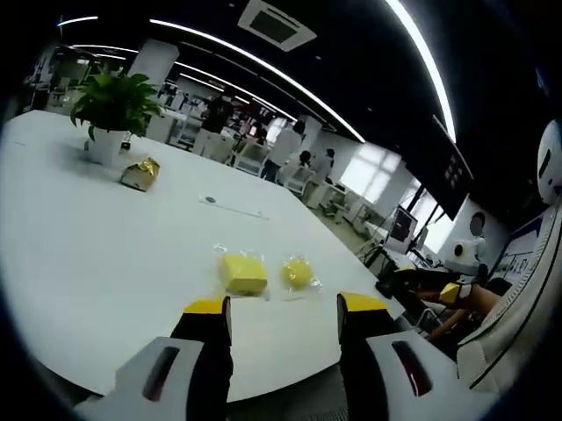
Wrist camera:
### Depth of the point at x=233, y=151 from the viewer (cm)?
317.9 centimetres.

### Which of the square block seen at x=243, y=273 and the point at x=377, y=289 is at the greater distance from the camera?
The point at x=377, y=289 is deeper.

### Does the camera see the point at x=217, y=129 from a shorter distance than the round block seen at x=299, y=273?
No

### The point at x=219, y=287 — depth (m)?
I'd estimate 0.334 metres.

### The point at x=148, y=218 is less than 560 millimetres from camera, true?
Yes

